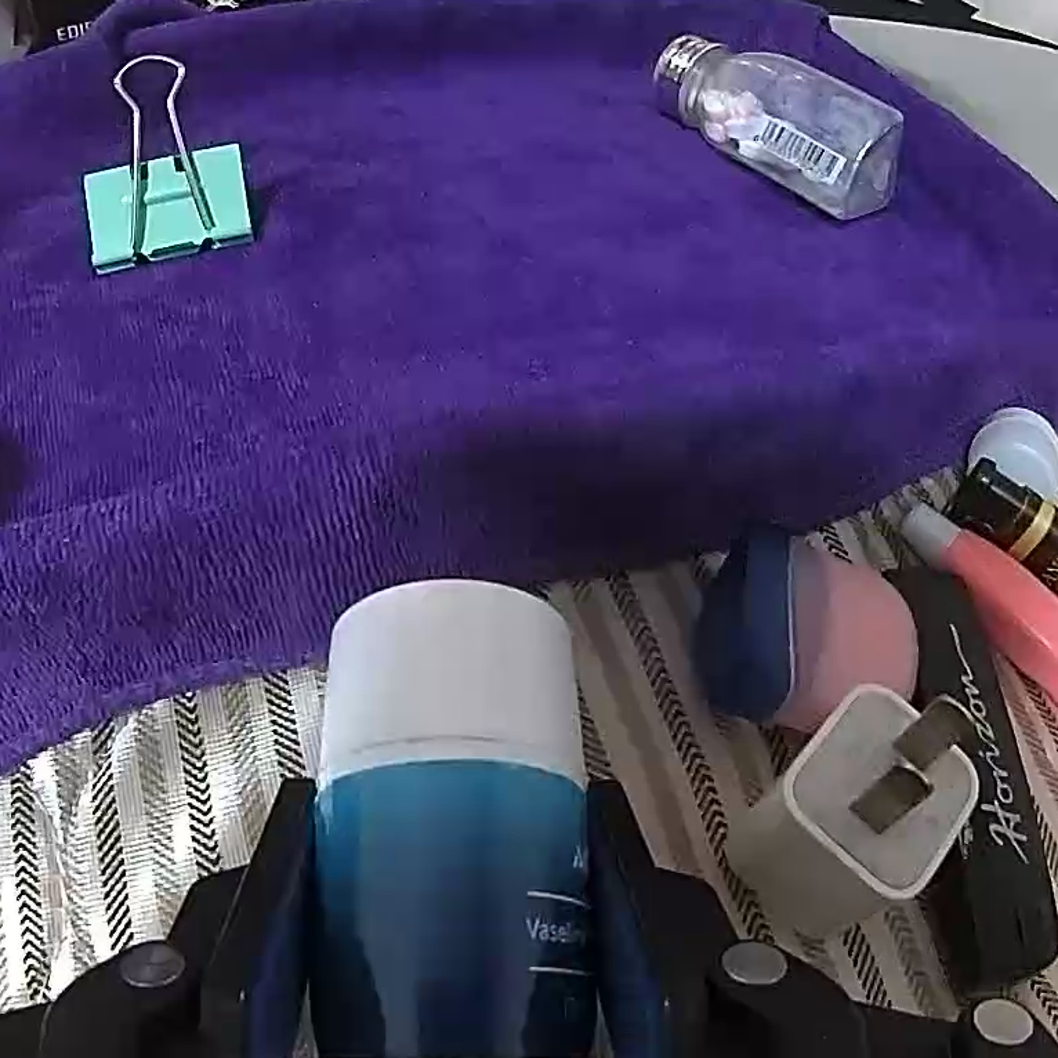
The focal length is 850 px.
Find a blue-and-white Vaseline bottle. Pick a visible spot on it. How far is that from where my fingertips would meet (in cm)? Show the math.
Where the fingertips would meet: at (447, 808), depth ≈ 13.1 cm
Blue-and-white Vaseline bottle: at (449, 948), depth ≈ 8.7 cm
Ahead = object depth − fingertip depth = 8.7 − 13.1 = -4.4 cm
Right of the fingertips ≈ 0.0 cm
Down from the fingertips ≈ 0.5 cm
Distance = √(ahead² + right² + down²) = √((-4.4)² + 0.0² + 0.5²) = 4.4 cm
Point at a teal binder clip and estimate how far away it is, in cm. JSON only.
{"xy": [166, 206], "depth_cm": 18.8}
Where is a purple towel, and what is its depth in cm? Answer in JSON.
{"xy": [511, 330], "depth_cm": 18.2}
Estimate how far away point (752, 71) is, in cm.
21.5
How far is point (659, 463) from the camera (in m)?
0.131
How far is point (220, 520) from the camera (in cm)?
11.4
